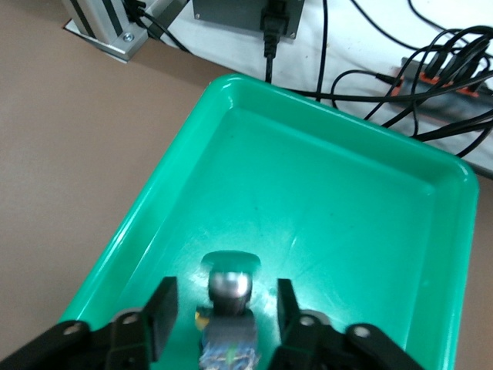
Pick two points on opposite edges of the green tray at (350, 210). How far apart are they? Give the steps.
Actual size ≈ 24.9 cm
Edges: (137, 198), (459, 321)
Size in pixels = sqrt((459 - 137)^2 + (321 - 198)^2) = 345 px
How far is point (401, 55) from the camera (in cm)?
34.2
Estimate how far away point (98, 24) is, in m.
0.294
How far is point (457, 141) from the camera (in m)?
0.298
